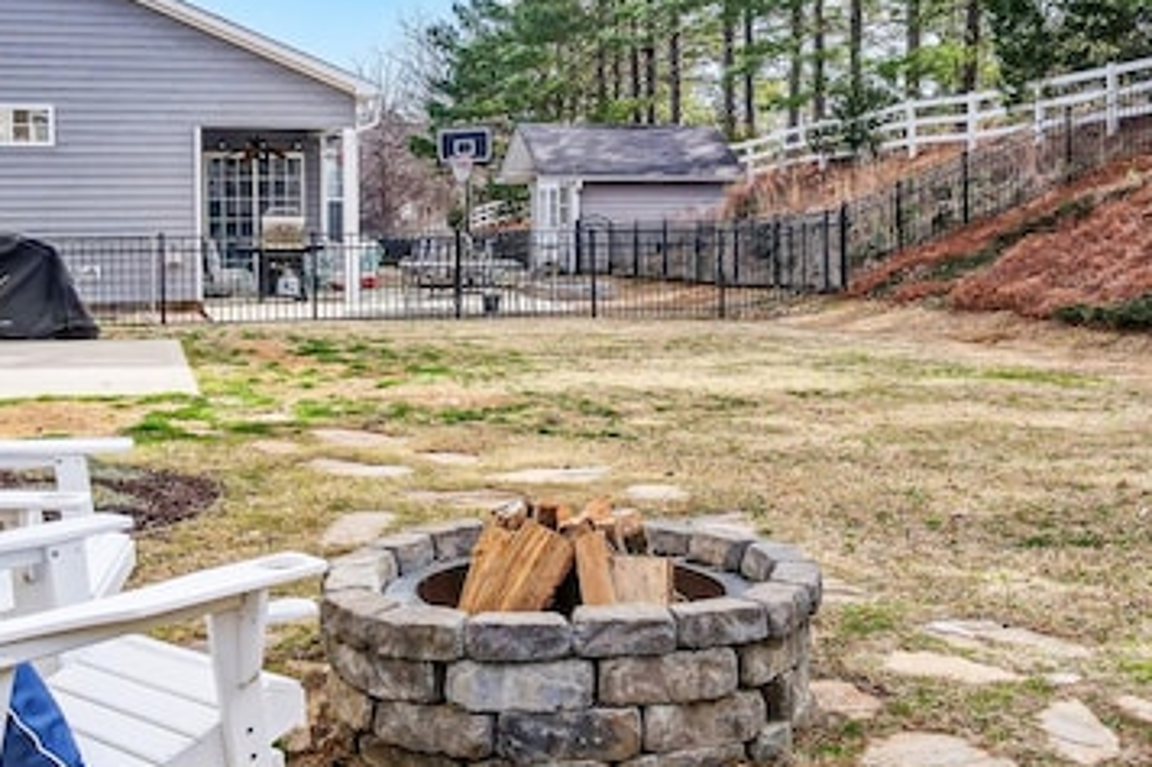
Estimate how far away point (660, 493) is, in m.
5.807
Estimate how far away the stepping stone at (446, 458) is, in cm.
670.7
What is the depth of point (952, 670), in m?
3.578
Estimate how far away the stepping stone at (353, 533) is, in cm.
501.2
